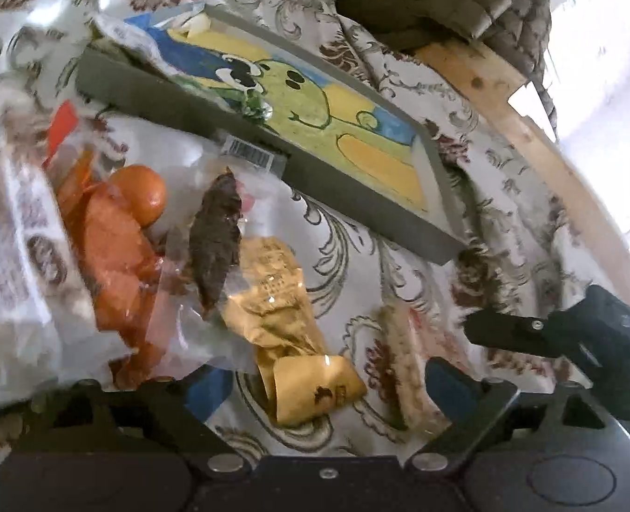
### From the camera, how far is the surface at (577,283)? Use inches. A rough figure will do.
roughly 13 inches

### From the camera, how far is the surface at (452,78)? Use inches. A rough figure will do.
roughly 24 inches

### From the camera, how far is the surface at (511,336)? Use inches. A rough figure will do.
roughly 6 inches

